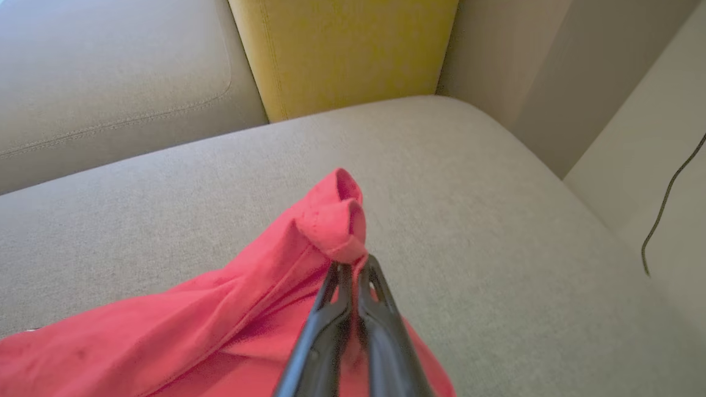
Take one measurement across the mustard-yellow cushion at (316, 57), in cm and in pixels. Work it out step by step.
True size ≈ 29.6 cm
Endpoints: (247, 57), (443, 57)
Size in the image = 443 − 247 = 196 px
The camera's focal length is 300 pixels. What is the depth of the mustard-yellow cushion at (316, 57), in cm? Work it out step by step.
Distance from the camera = focal length × true size / size in the image = 300 × 29.6 / 196 = 45.3 cm
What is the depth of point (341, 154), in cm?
30.9
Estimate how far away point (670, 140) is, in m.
0.442
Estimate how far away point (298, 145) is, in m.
0.321
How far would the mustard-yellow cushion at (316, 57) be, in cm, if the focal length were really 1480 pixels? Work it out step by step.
Distance from the camera = focal length × true size / size in the image = 1480 × 29.6 / 196 = 223.5 cm
